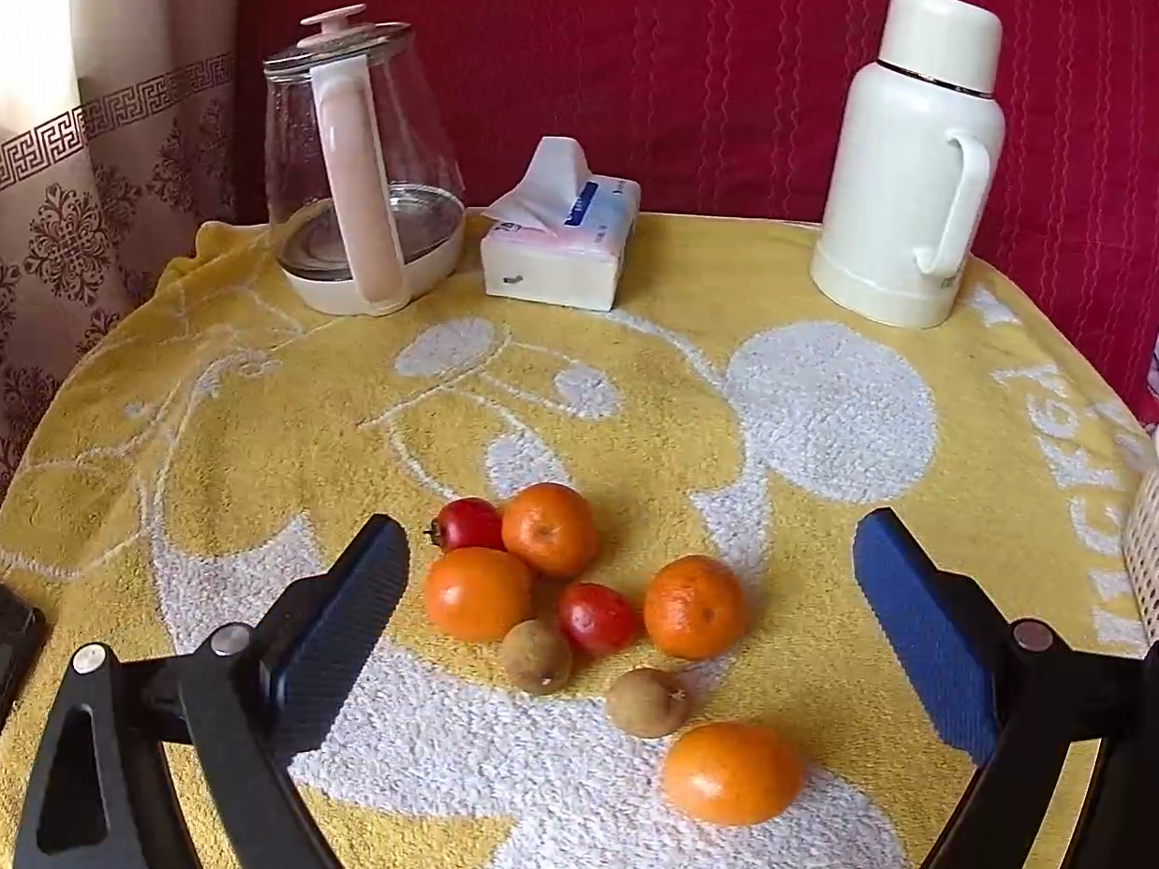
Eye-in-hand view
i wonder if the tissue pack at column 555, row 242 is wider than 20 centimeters no
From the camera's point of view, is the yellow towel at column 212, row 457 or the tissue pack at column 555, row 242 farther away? the tissue pack
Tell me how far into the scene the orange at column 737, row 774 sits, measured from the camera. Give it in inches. 5.5 inches
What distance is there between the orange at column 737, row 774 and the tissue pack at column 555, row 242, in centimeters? 31.7 centimeters
